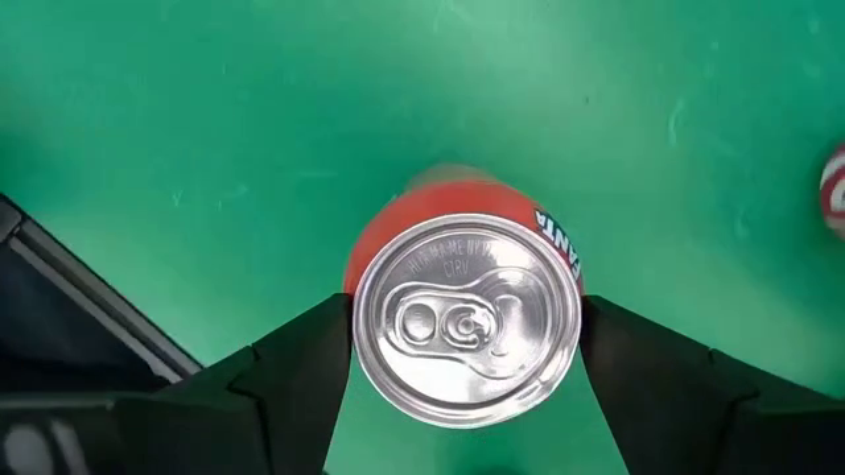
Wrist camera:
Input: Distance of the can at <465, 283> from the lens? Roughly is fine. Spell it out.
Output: Four inches
